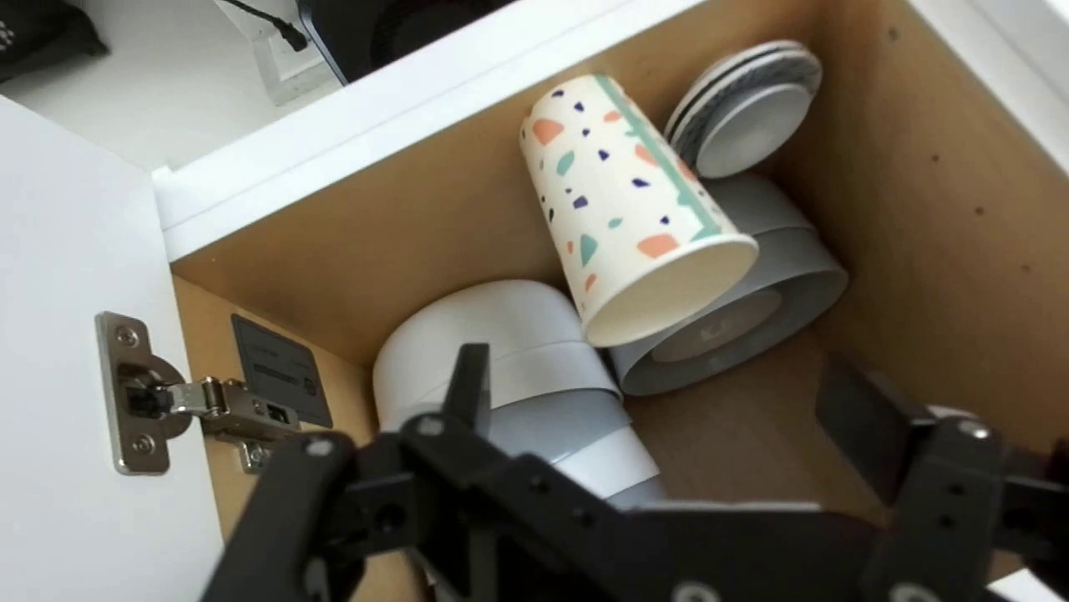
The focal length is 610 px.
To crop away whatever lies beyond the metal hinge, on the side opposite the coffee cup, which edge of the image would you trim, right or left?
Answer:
left
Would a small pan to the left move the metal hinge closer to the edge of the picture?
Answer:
no
